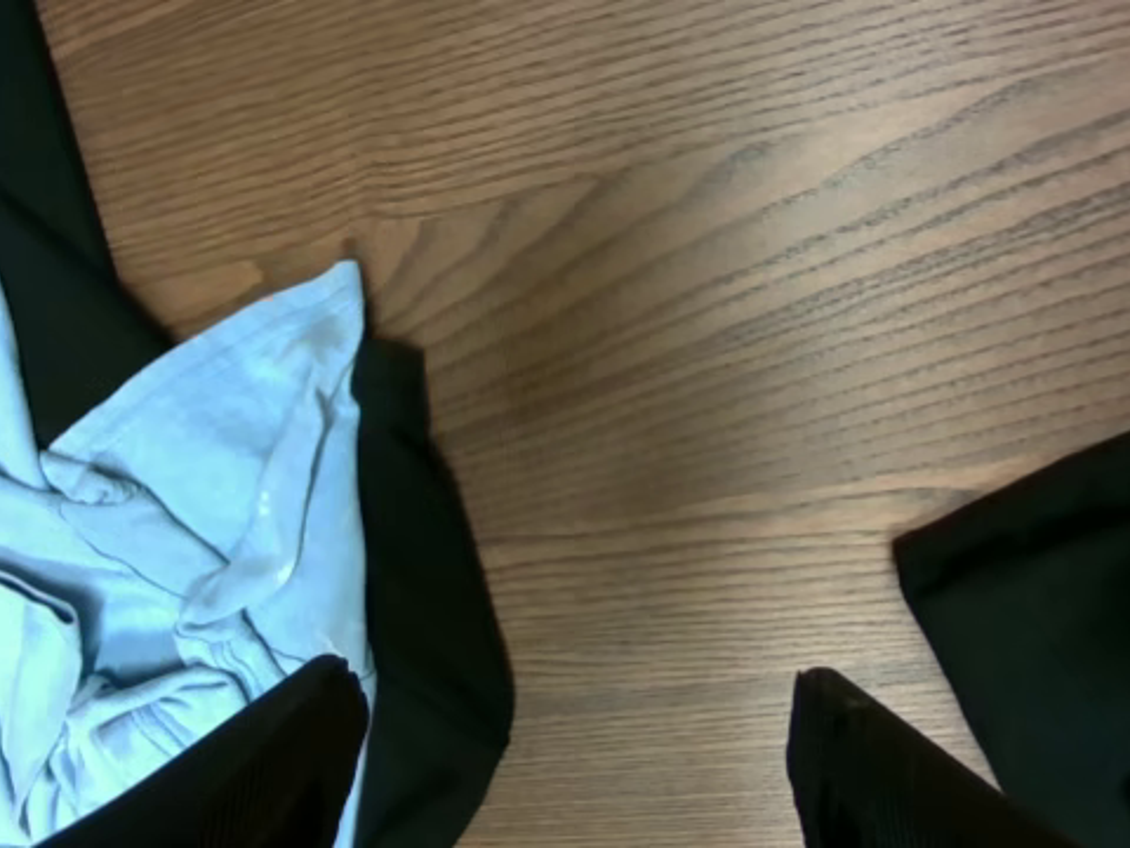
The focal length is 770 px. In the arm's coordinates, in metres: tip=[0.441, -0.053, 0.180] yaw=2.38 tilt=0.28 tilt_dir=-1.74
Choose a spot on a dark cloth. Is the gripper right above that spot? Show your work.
Dark cloth: at (1117, 597)
Spot straight below the gripper: (657, 407)
Error right in the picture: about 0.161 m
Error up in the picture: about -0.060 m
Picture right, in the arm's axes = (cos(yaw), sin(yaw)) = (cos(2.38), sin(2.38)) = (-0.724, 0.690)
Picture up, in the arm's axes = (-sin(yaw), cos(yaw)) = (-0.690, -0.724)
Move = error right * picture right + error up * picture up = 0.161 * (-0.724, 0.690) + (-0.060) * (-0.690, -0.724) = (-0.075, 0.155) m
Target = tip + move = (0.441, -0.053) + (-0.075, 0.155) = (0.366, 0.102) m
Length of the move = sqrt((-0.075)^2 + 0.155^2) = 0.172 m
Lined up (within 0.02 m)? 0.172 >= 0.02, so no
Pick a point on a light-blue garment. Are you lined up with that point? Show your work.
Light-blue garment: at (81, 590)
Spot straight below the gripper: (657, 407)
Error right in the picture: about -0.231 m
Error up in the picture: about -0.082 m
Picture right, in the arm's axes = (cos(yaw), sin(yaw)) = (cos(2.38), sin(2.38)) = (-0.724, 0.690)
Picture up, in the arm's axes = (-sin(yaw), cos(yaw)) = (-0.690, -0.724)
Move = error right * picture right + error up * picture up = -0.231 * (-0.724, 0.690) + (-0.082) * (-0.690, -0.724) = (0.224, -0.100) m
Target = tip + move = (0.441, -0.053) + (0.224, -0.100) = (0.665, -0.153) m
Length of the move = sqrt(0.224^2 + (-0.100)^2) = 0.245 m
Lined up (within 0.02 m)? 0.245 >= 0.02, so no
